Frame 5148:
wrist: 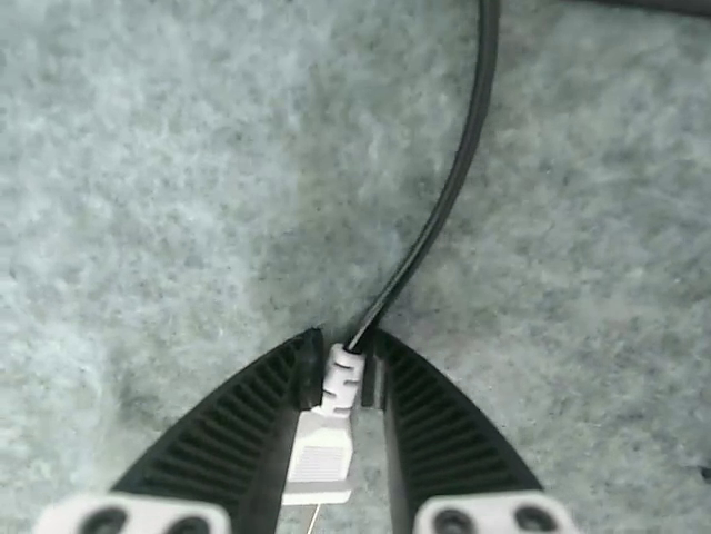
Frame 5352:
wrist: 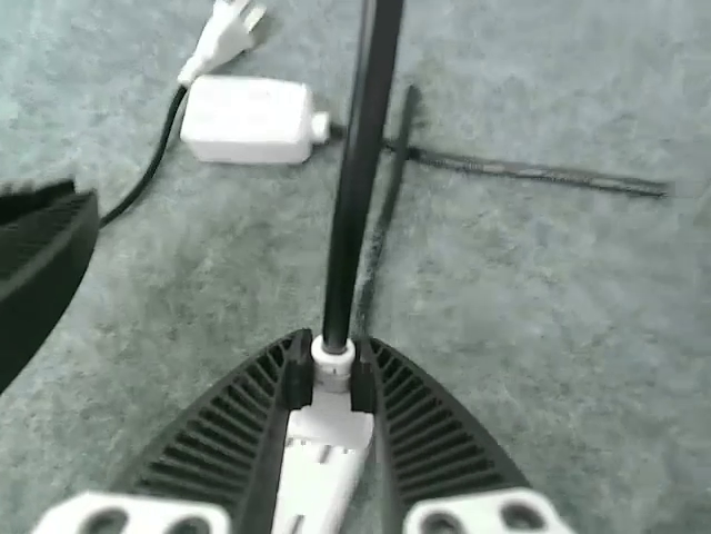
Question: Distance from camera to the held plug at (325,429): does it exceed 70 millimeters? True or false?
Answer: True

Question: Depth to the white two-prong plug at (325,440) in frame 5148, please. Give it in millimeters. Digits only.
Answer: 127

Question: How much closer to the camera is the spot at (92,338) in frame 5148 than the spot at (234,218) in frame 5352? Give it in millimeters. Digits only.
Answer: 81

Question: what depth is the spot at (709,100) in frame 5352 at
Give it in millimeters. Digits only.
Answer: 197

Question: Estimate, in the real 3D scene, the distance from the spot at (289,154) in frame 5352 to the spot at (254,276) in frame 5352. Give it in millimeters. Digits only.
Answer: 54

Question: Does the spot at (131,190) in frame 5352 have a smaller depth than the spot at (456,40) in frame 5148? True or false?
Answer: False

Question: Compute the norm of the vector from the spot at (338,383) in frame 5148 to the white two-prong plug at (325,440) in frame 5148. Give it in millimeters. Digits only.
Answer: 17

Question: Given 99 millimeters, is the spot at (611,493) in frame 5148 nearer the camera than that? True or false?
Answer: False

